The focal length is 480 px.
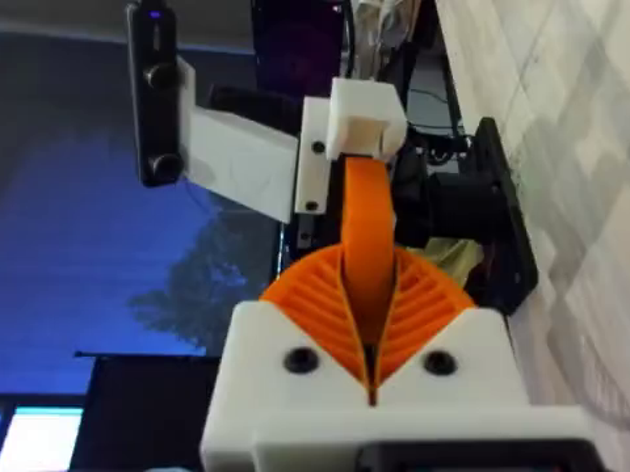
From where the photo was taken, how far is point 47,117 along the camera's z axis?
2.91 metres

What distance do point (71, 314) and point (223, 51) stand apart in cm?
188.9

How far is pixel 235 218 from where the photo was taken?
103.25 inches

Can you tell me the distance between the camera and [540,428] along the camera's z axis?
0.347 ft

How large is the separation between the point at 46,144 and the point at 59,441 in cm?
159.2

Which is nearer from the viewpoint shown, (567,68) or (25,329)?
(567,68)

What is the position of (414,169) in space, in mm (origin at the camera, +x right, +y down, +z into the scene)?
(81, -54, 387)

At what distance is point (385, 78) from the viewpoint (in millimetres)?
969

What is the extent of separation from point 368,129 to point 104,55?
136.83 inches

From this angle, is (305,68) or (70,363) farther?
(70,363)

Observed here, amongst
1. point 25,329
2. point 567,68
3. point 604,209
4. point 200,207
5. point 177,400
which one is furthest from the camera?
point 200,207

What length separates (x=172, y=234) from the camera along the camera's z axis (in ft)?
8.37

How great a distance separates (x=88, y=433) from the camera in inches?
60.95

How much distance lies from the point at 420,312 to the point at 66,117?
10.529 feet

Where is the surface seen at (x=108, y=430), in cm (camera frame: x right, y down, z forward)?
(-63.2, 60.1, 155.3)

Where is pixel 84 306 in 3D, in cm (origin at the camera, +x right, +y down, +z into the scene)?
(-105.1, 32.2, 231.8)

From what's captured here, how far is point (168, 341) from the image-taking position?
226.8 centimetres

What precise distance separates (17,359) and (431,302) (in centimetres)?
246.1

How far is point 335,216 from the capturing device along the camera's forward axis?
11.83 inches

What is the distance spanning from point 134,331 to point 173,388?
70.6 cm

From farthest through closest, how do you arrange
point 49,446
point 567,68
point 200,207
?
point 200,207 > point 49,446 > point 567,68

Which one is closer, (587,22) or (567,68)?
(587,22)

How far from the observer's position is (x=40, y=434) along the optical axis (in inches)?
82.91
